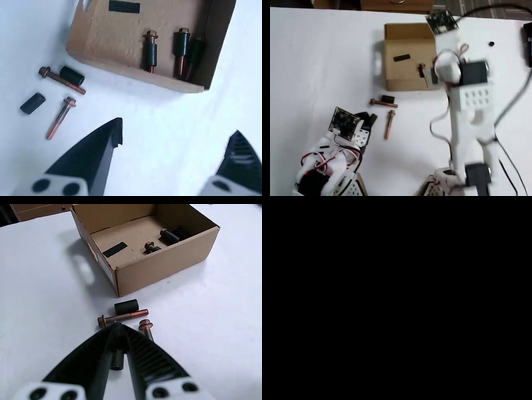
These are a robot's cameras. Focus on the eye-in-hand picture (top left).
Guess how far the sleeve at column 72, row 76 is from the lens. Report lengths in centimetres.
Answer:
Estimated at 27.6 cm.
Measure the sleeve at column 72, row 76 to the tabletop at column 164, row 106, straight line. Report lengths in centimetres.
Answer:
Around 15.0 cm, point to point.
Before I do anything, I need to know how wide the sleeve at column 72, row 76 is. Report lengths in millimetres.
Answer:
19 mm, roughly.
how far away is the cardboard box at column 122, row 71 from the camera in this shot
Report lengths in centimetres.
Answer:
Around 26.4 cm.
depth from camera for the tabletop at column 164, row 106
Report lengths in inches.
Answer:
11.8 in, roughly.
